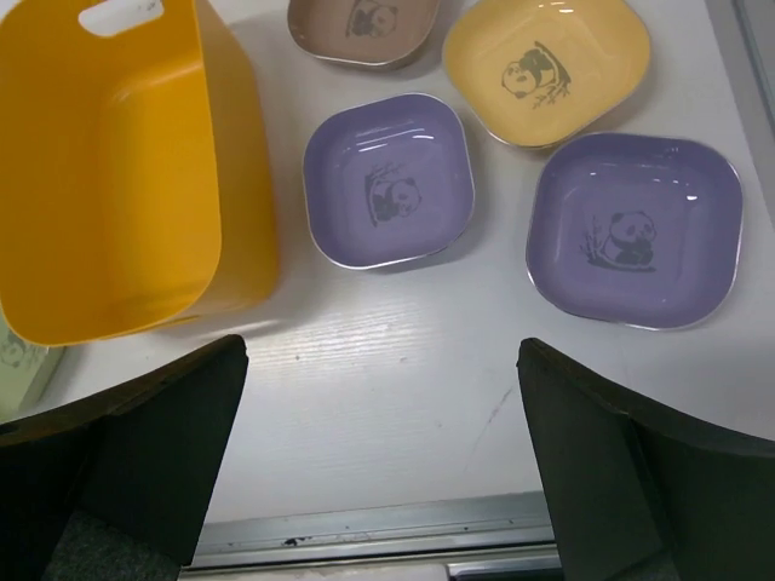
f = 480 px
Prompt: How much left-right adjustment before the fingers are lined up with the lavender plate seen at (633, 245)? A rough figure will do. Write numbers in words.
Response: Eight inches right

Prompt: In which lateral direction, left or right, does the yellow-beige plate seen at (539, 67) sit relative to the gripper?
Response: Right

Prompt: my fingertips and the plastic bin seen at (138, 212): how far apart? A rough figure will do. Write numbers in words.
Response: Seventeen inches

